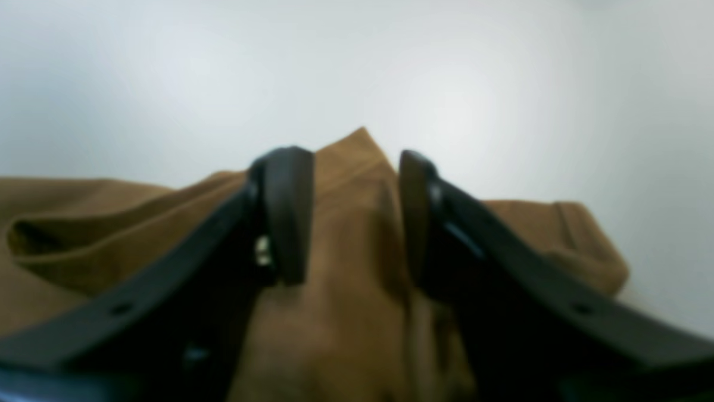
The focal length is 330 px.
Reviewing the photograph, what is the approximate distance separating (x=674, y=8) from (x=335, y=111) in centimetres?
15.9

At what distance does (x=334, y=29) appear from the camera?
152 mm

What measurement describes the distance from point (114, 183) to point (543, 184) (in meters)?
0.193

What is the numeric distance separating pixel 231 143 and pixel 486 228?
0.121m

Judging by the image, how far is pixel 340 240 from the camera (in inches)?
4.93

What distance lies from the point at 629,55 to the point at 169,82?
0.212m

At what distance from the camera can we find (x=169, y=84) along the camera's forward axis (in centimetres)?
15.5

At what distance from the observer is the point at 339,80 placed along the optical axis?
15.0cm

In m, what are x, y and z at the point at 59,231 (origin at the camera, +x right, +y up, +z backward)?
(-0.118, -0.012, -0.127)

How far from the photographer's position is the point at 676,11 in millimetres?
143

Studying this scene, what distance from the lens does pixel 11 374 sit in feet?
0.133

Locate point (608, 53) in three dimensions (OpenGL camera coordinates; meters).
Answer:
(0.112, 0.066, -0.143)

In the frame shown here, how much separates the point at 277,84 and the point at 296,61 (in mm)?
14

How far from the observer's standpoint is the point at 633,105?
0.141 metres

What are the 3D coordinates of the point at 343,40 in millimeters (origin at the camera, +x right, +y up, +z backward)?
(-6, 75, -151)

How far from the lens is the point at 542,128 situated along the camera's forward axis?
0.469ft

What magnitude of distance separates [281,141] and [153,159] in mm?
62

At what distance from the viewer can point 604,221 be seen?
0.139m
